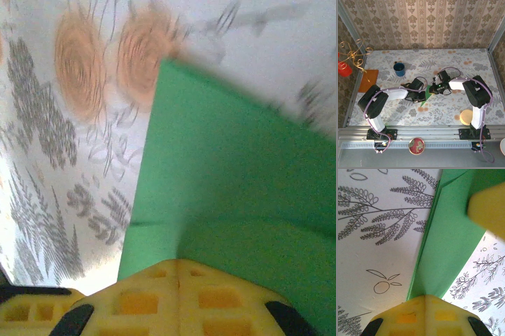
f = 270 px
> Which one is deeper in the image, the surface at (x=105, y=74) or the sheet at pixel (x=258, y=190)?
The surface at (x=105, y=74)
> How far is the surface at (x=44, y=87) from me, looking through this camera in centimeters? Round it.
14 cm
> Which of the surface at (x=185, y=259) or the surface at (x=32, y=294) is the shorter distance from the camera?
The surface at (x=185, y=259)
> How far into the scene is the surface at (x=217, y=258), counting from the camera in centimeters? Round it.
8 cm
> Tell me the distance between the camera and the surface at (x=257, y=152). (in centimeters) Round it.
6 cm
